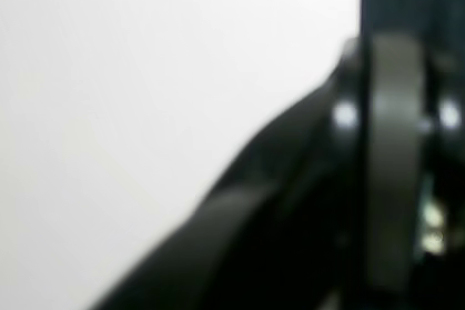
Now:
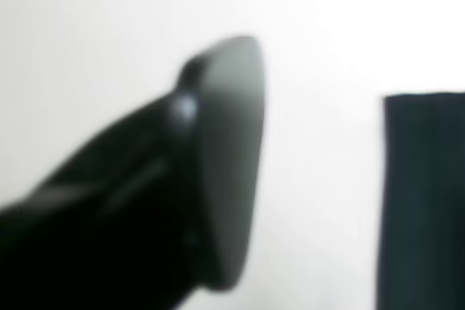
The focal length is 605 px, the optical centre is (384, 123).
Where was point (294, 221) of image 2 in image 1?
[221, 124]
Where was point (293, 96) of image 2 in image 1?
out of view
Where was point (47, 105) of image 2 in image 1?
out of view
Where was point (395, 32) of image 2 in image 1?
out of view
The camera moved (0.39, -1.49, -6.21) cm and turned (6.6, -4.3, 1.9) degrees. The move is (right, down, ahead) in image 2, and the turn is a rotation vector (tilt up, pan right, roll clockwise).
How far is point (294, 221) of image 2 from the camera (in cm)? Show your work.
Match in image 1: (221, 124)
Lens distortion: small
Without the rotation = (221, 124) rotated by (-6.6, 4.3, -1.9) degrees = (269, 198)
Parallax in x = 269 - 294 = -25 px
Pixels from centre = 269 - 384 = -115 px
Depth = (focal length × move right - pixels from centre × move ahead) / parallax = (605 × 0.39 - (-115) × (-6.21)) / (-25) = (235.95 - 714.15) / (-25) = -478.2 / (-25) = 19.1 cm
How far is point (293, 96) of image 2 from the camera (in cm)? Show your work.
Match in image 1: out of view, so can't triangulate
Depth ≈ 19.9 cm
